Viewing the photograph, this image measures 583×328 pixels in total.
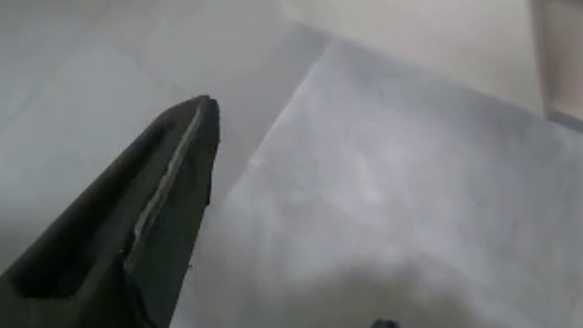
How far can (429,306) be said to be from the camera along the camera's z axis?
88.5 centimetres

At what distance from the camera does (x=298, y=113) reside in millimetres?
1081

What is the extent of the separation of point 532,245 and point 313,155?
15.34 inches

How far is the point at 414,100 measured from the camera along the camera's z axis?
0.990 m

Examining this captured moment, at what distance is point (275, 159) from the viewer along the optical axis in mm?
1080

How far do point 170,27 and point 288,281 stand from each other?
1.427ft

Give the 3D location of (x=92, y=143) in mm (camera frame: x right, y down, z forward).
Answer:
(-236, -26, 816)

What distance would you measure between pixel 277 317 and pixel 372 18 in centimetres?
51.1

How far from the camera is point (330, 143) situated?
1.044 meters

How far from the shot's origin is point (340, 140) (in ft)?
3.408

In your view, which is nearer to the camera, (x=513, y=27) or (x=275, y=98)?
(x=513, y=27)

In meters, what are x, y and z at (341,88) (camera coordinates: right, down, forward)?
(0.088, -0.128, 1.058)

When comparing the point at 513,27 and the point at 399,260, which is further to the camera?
the point at 399,260

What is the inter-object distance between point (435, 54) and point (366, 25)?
0.314 feet

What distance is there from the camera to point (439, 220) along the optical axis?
921 mm

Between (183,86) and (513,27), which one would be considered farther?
(183,86)

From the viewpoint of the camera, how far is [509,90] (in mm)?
654

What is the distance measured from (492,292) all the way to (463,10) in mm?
445

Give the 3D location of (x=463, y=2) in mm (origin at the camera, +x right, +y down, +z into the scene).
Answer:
(161, -151, 560)

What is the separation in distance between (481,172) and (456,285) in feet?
0.562

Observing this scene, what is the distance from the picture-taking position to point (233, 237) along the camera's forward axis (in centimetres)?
108.3
